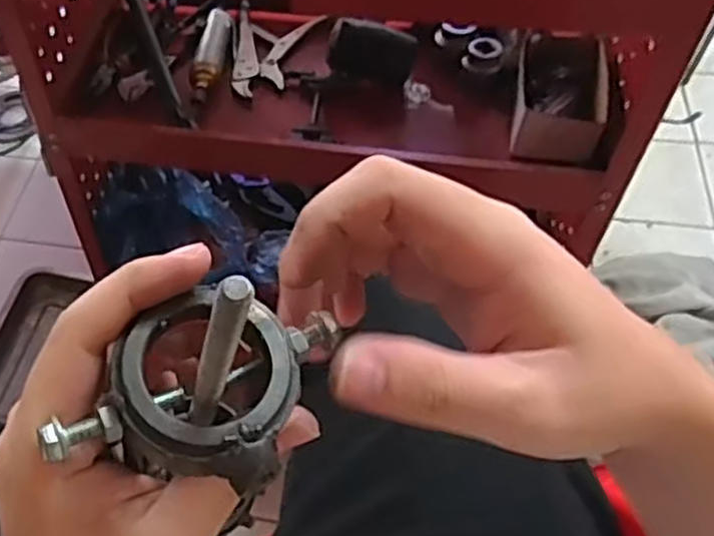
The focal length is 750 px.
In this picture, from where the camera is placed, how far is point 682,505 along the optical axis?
28.9cm

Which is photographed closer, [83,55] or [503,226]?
[503,226]

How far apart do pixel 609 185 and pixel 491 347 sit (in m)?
0.643

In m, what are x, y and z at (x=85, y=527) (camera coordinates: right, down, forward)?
(-0.075, 0.072, 0.198)

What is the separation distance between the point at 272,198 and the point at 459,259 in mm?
944

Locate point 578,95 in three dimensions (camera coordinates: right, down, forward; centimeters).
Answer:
(24.2, -19.7, 90.9)

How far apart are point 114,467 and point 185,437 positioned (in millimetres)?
39

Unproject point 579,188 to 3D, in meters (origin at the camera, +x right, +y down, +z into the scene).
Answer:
(0.222, -0.084, 0.835)

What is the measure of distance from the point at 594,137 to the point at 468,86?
0.176 meters

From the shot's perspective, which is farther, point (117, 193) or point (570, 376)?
point (117, 193)

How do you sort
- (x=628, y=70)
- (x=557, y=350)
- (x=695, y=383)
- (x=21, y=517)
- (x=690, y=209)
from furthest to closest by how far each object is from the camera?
(x=690, y=209), (x=628, y=70), (x=695, y=383), (x=557, y=350), (x=21, y=517)

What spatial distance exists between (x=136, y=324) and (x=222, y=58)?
806mm

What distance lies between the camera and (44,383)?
0.189 m

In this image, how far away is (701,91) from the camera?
57.15 inches

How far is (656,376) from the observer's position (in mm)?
240

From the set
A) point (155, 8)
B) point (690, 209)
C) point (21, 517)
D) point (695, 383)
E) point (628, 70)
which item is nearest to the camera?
point (21, 517)

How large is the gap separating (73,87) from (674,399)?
814mm

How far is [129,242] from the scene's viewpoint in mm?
1035

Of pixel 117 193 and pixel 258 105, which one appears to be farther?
pixel 117 193

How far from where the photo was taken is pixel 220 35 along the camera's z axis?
37.65 inches

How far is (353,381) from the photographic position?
0.653 ft

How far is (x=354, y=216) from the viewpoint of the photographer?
209mm

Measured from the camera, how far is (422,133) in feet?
3.204
